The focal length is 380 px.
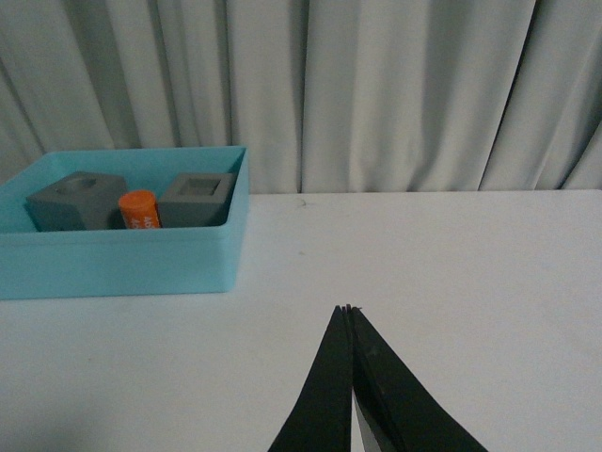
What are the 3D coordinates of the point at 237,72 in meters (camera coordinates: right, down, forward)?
(-0.094, -0.230, 0.545)

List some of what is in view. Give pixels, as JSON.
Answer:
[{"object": "blue box", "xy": [121, 264]}]

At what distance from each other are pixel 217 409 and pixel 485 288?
1.151 feet

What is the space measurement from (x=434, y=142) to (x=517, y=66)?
158 millimetres

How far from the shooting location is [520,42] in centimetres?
51.5

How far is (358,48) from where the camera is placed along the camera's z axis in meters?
0.522

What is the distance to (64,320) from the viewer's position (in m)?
0.432

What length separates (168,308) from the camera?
0.448 meters

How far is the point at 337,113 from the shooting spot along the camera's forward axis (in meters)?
0.584

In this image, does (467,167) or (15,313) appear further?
(467,167)

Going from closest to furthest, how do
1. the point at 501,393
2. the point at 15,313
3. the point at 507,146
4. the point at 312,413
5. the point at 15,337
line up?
the point at 312,413 → the point at 501,393 → the point at 15,337 → the point at 15,313 → the point at 507,146

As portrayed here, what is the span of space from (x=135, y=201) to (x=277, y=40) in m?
0.300

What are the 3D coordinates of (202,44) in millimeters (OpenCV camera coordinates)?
(-139, -261, 522)

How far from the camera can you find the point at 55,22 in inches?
20.04

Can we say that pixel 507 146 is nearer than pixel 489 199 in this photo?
Yes

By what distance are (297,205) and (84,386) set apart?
0.403 meters

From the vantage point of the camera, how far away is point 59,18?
50.8 cm

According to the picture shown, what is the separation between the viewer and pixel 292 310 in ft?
1.462
